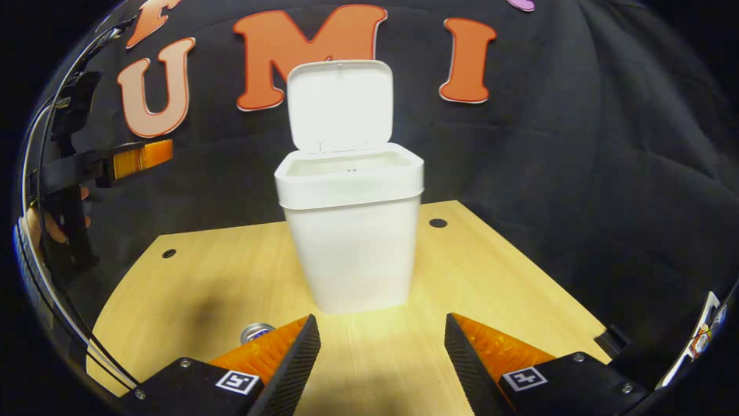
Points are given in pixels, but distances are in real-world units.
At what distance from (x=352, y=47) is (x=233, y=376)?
0.619 m

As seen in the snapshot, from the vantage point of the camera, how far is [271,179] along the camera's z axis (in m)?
0.622

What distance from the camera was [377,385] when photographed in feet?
0.842

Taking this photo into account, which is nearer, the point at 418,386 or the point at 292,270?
the point at 418,386

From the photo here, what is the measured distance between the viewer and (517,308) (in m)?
0.358

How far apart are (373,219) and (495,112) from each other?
567 mm

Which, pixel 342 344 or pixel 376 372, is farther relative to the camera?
pixel 342 344

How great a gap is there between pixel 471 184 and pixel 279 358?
30.27 inches

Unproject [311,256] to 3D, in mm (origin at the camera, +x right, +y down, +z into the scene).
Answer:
(-80, 76, 332)

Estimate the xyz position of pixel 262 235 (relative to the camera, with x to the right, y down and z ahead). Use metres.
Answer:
(-0.302, 0.085, 0.654)

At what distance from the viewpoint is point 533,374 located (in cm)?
5.6

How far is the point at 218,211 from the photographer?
2.102 ft

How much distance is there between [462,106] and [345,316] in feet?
2.055

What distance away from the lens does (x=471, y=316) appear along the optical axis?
0.363m

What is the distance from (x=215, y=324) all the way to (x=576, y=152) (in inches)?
40.45

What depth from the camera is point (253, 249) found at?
0.587 meters

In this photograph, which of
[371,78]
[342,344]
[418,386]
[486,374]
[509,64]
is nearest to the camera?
[486,374]

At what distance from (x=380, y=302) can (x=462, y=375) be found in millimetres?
315

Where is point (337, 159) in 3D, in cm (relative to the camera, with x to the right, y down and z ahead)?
(-5.8, -10.1, 44.8)

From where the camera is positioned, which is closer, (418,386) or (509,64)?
(418,386)

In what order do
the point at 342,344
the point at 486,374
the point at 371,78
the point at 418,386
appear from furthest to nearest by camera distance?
the point at 371,78 → the point at 342,344 → the point at 418,386 → the point at 486,374

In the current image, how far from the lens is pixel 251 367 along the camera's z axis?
3.11 inches

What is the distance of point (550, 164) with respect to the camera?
0.613 m
